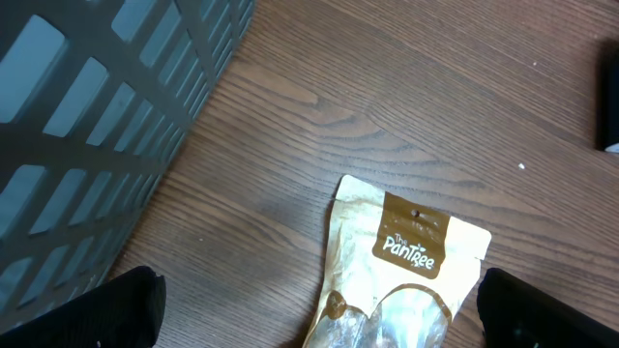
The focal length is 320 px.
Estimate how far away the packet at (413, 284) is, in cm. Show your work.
Actual span ≈ 13.3 cm
Edge pixels: (326, 261), (463, 298)
Apparent span = sqrt((463 - 326)^2 + (298 - 261)^2) = 142 px
Distance from the camera = focal length * actual span / apparent span = 320 * 13.3 / 142 = 30.0 cm
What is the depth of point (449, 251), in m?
0.291
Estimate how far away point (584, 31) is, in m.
0.339
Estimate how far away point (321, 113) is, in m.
0.298
